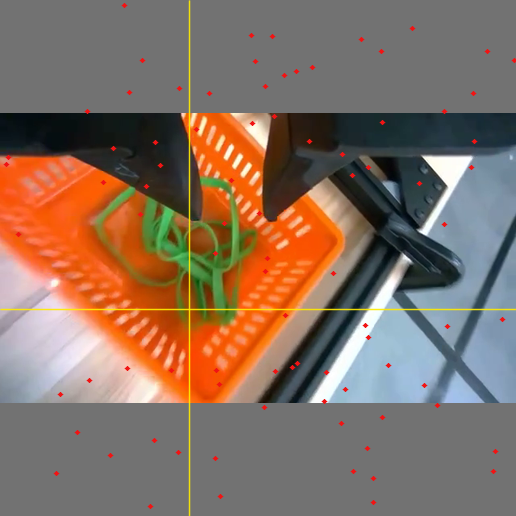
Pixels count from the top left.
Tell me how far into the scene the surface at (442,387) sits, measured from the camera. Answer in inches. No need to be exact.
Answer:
approx. 51 inches
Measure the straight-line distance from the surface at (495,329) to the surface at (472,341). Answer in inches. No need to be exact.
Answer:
approx. 9 inches
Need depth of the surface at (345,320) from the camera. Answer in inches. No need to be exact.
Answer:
approx. 7 inches
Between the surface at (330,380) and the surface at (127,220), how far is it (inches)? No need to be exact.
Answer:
approx. 7 inches
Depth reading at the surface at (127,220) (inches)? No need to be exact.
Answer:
approx. 6 inches
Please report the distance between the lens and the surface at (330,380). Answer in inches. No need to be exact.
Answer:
approx. 7 inches
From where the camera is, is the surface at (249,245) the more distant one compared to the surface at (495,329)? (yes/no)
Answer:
no
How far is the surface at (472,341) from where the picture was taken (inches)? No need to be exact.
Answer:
approx. 56 inches
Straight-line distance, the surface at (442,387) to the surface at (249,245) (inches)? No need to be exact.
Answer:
approx. 63 inches
